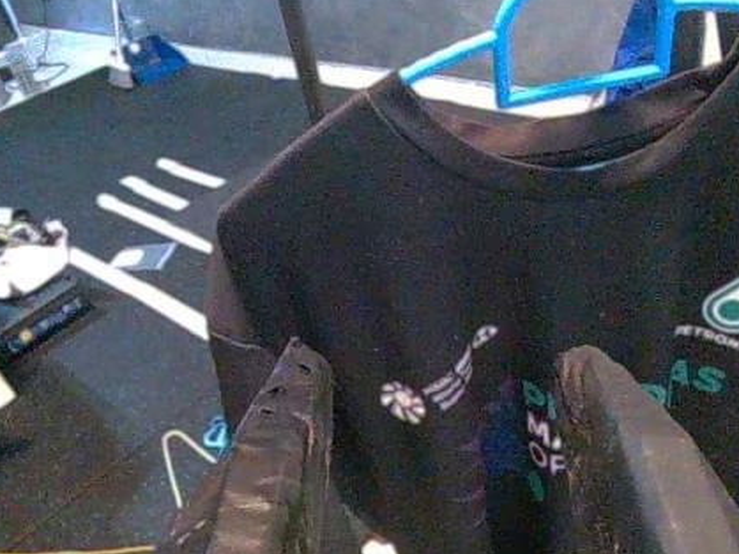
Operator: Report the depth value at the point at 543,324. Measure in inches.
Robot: 15.3 inches
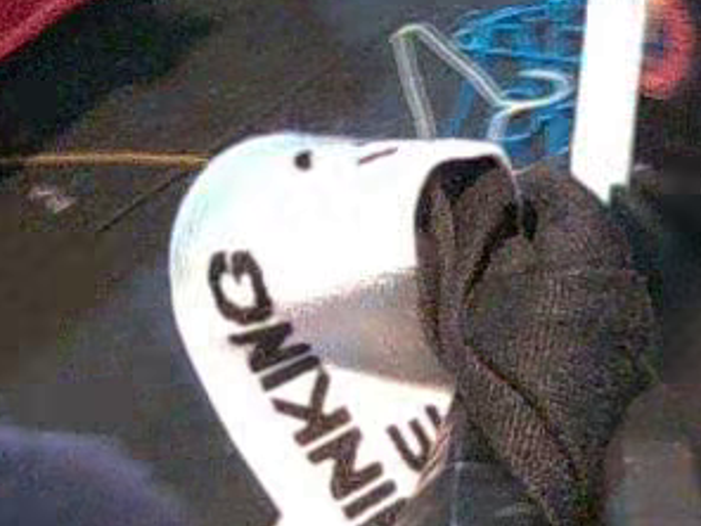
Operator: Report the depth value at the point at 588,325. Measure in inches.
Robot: 3.2 inches
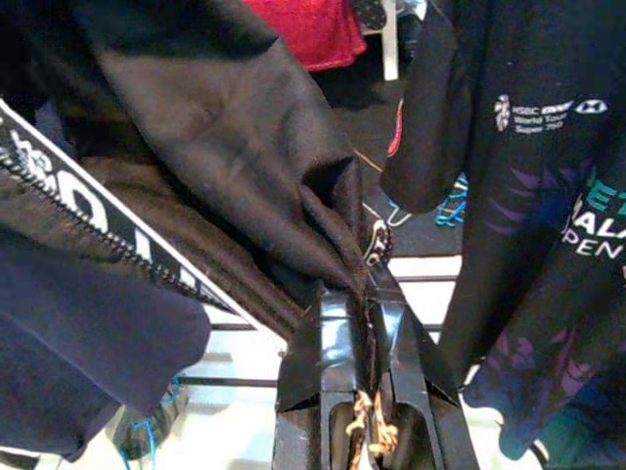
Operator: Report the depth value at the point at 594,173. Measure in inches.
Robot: 13.1 inches
